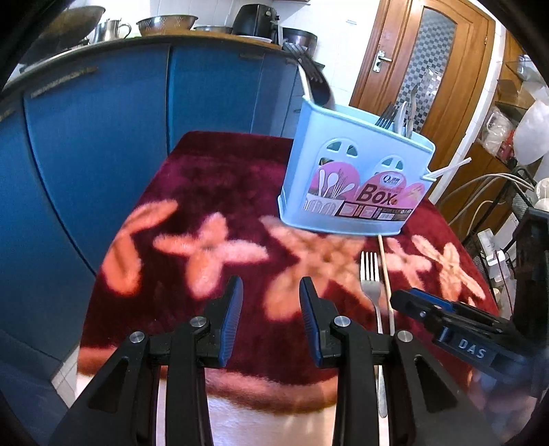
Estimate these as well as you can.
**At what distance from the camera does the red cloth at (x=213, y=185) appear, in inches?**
10.7 inches

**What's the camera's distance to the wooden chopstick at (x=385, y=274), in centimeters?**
20.8 centimeters

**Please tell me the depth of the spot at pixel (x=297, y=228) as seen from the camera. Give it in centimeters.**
24.5 centimeters

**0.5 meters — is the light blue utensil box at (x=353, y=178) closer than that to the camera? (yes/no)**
Yes

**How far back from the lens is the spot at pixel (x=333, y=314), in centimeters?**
8.5 centimeters

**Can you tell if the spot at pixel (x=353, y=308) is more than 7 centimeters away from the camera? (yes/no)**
Yes

